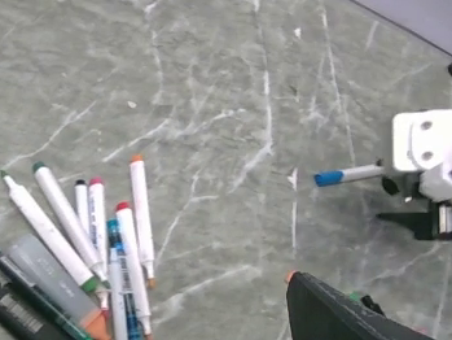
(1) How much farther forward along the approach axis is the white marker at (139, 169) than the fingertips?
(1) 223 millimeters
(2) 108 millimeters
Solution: 1
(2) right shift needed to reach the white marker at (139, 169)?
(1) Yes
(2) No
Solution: 2
